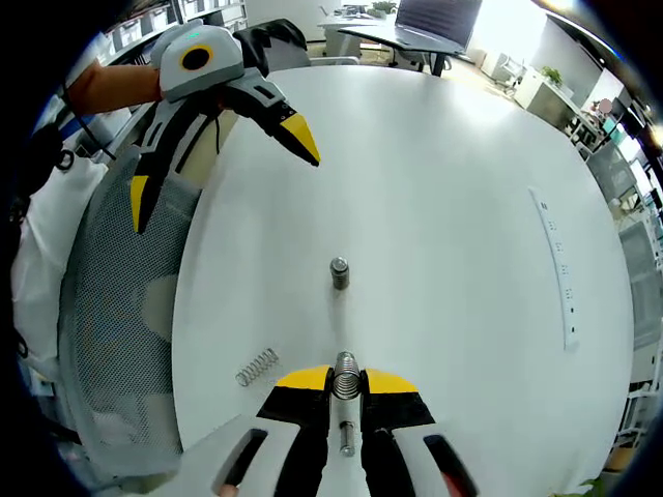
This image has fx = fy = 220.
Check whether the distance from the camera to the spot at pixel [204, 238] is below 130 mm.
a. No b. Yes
a
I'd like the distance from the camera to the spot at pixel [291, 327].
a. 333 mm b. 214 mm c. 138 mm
b
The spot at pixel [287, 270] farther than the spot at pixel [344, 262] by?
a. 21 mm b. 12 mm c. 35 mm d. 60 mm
d
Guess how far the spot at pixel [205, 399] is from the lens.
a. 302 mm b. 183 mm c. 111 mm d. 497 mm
b
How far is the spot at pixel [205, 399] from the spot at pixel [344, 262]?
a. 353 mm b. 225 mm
b
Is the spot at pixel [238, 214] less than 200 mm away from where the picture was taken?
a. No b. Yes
a
